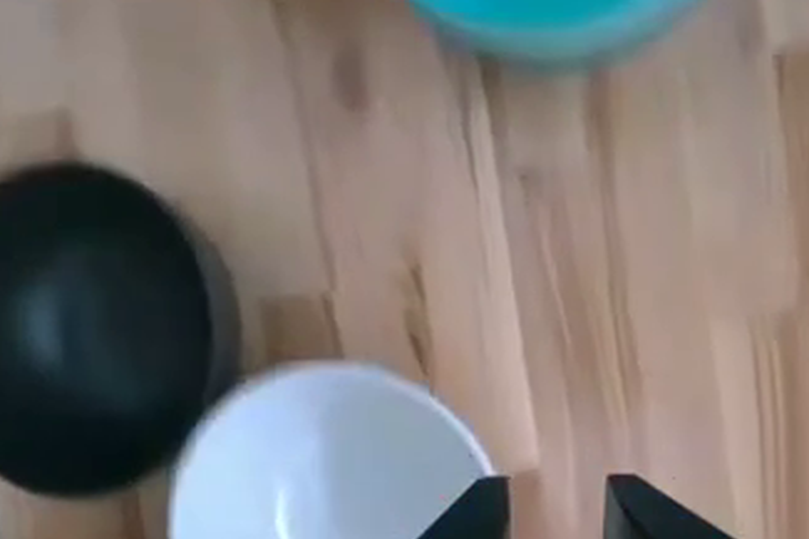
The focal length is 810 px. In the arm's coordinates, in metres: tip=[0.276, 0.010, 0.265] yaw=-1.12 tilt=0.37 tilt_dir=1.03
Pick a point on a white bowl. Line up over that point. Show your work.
White bowl: at (328, 465)
Where the gripper would land: (635, 383)
Offset right in the picture ≈ -0.149 m
Offset up in the picture ≈ -0.042 m
Picture right, in the arm's axes = (cos(yaw), sin(yaw)) = (cos(-1.12), sin(-1.12)) = (0.436, -0.900)
Picture up, in the arm's axes = (-sin(yaw), cos(yaw)) = (0.900, 0.436)
Move = offset right × picture right + offset up × picture up = -0.149 × (0.436, -0.900) + (-0.042) × (0.900, 0.436) = (-0.103, 0.116) m
Target = tip + move = (0.276, 0.010) + (-0.103, 0.116) = (0.173, 0.126) m
Length of the move = √((-0.103)² + 0.116²) = 0.155 m
Already lined up (within 0.02 m)? 0.155 ≥ 0.02, so no
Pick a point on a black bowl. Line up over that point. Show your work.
Black bowl: at (73, 284)
Where the gripper would land: (635, 383)
Offset right in the picture ≈ -0.286 m
Offset up in the picture ≈ 0.049 m
Picture right, in the arm's axes = (cos(yaw), sin(yaw)) = (cos(-1.12), sin(-1.12)) = (0.436, -0.900)
Picture up, in the arm's axes = (-sin(yaw), cos(yaw)) = (0.900, 0.436)
Move = offset right × picture right + offset up × picture up = -0.286 × (0.436, -0.900) + 0.049 × (0.900, 0.436) = (-0.081, 0.279) m
Target = tip + move = (0.276, 0.010) + (-0.081, 0.279) = (0.195, 0.289) m
Length of the move = √((-0.081)² + 0.279²) = 0.291 m
Already lined up (within 0.02 m)? 0.291 ≥ 0.02, so no
